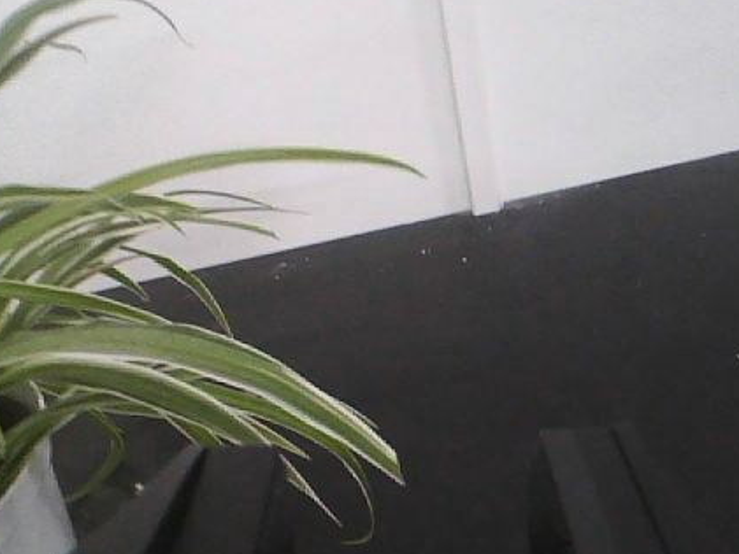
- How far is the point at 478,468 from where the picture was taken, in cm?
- 52.4 cm
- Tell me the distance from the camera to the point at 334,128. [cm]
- 74.9 cm
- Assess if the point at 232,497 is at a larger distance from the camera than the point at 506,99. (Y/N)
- N
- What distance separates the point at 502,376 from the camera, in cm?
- 59.2 cm
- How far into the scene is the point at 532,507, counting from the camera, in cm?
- 11.4 cm
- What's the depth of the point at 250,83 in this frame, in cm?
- 72.1 cm
